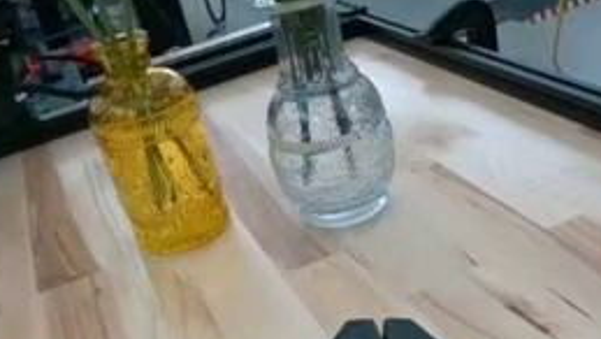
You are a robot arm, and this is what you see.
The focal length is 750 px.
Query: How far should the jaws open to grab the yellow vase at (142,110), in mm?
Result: 59 mm
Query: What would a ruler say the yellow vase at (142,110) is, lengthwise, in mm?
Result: 129 mm
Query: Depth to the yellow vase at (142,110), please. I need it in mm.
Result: 429 mm
